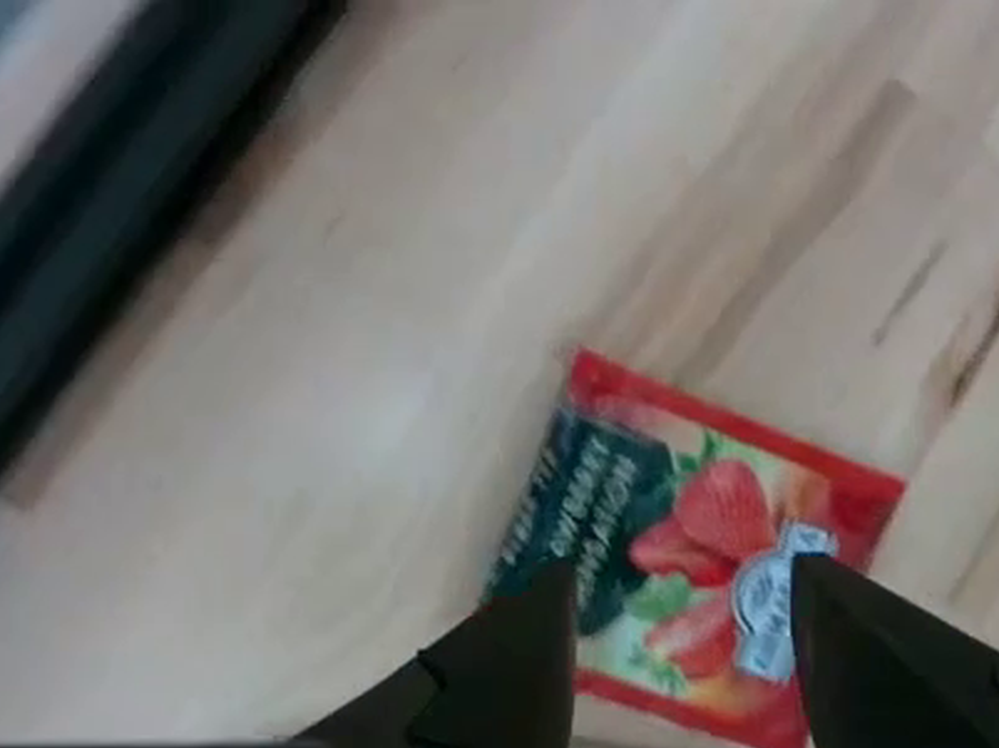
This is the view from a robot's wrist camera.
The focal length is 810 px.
<question>how far from the sachet located at column 699, row 533 are the gripper tips right now
Use meters.</question>
<answer>0.055</answer>
